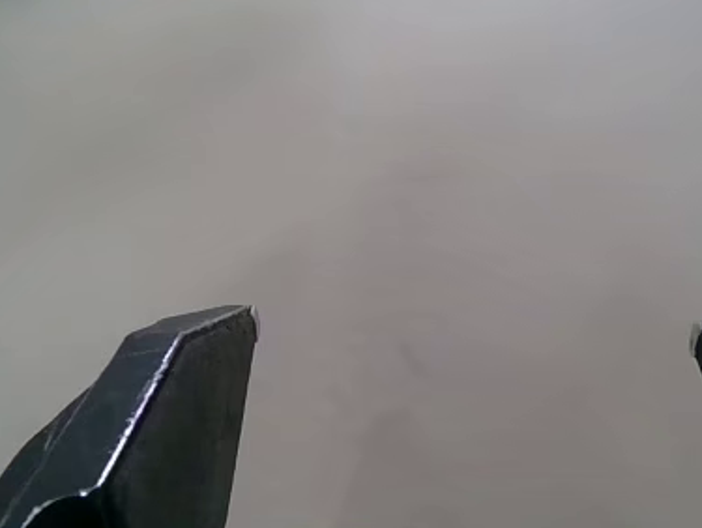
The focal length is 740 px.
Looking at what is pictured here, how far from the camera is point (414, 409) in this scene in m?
0.13

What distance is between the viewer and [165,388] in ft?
0.23

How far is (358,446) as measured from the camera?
128 mm

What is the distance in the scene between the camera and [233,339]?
0.10 metres

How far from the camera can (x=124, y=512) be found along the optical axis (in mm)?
61

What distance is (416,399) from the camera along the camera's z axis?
13.4 cm

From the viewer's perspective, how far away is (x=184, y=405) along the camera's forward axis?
0.07 meters
